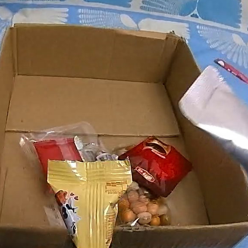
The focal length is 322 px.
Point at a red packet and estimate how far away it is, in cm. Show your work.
Position in the image: (156, 168)
Opposite edges: (134, 146), (177, 185)
Apparent size = √((177 − 134)² + (185 − 146)²) = 58 px
True size ≈ 7.9 cm
Depth = focal length × true size ÷ apparent size = 322 × 7.9 ÷ 58 = 43.9 cm
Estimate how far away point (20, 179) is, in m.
0.406
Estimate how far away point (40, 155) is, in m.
0.401
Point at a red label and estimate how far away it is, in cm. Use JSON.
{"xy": [55, 147], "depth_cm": 40.6}
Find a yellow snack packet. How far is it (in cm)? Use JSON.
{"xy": [92, 196], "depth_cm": 13.8}
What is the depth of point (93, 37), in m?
0.484
